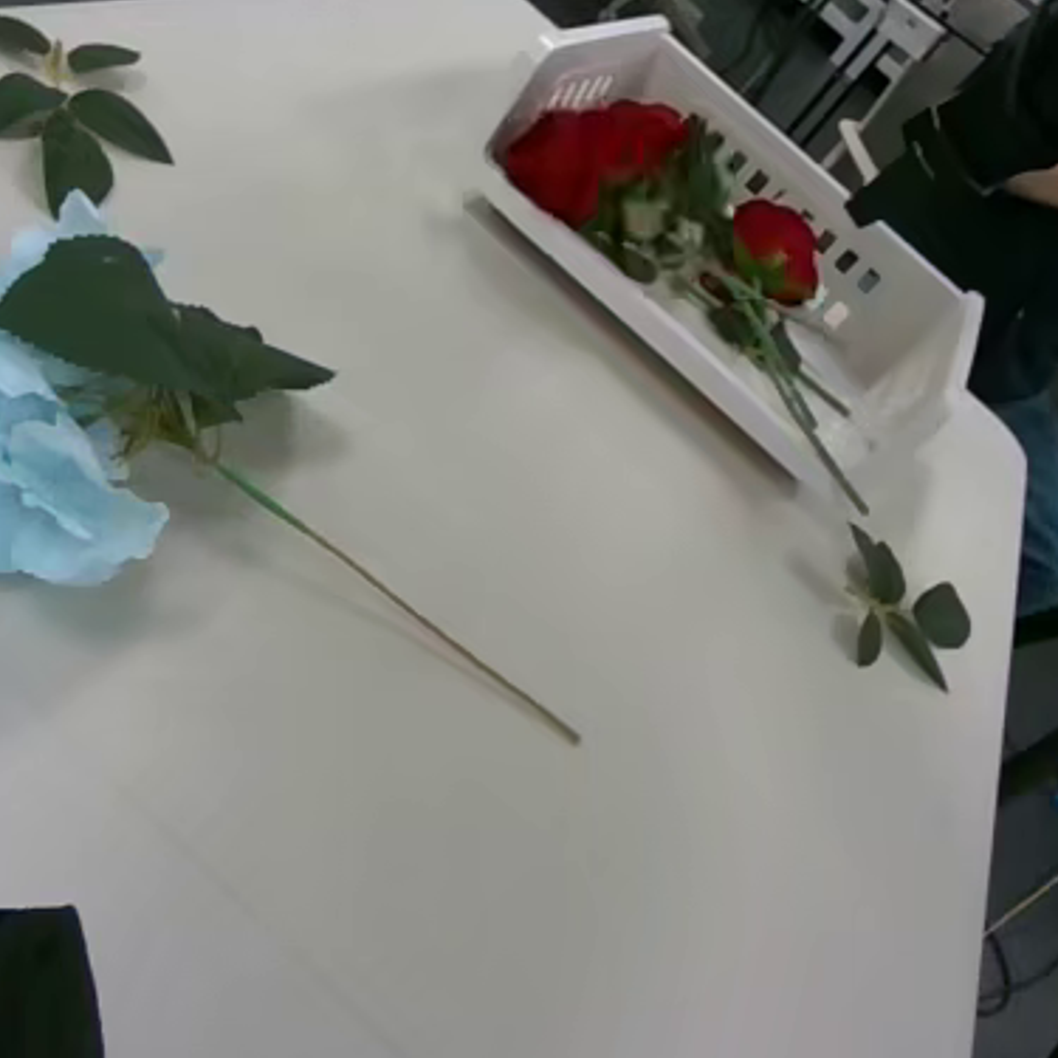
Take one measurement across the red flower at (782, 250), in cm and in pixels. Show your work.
Real span ≈ 9.2 cm
Edge pixels: (748, 201), (813, 293)
Span in the image = √((813 - 748)² + (293 - 201)²) = 113 px
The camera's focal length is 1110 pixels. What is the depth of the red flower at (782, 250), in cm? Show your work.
Distance from the camera = focal length × real span / span in the image = 1110 × 9.2 / 113 = 90.4 cm
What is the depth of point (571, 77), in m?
0.800
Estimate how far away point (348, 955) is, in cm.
36.9
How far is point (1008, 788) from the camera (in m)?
1.254
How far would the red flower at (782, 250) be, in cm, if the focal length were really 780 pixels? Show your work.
Distance from the camera = focal length × real span / span in the image = 780 × 9.2 / 113 = 63.5 cm
